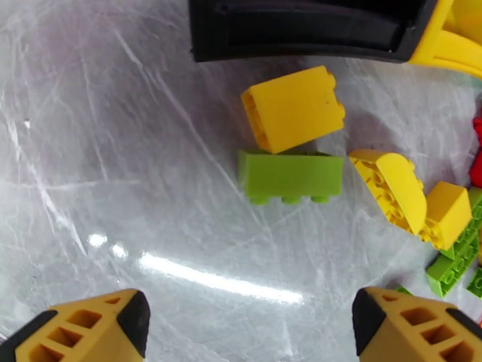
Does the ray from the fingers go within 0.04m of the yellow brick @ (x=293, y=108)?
nope
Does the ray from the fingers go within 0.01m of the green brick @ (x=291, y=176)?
nope
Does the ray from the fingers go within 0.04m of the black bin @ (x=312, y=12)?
nope
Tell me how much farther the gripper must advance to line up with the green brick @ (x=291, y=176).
51mm
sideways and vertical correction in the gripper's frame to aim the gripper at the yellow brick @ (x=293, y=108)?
right 16mm and up 54mm
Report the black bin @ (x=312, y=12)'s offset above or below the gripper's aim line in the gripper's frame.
up 98mm
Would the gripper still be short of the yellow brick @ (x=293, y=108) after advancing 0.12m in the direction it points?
nope
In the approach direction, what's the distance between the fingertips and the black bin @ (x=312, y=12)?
65mm
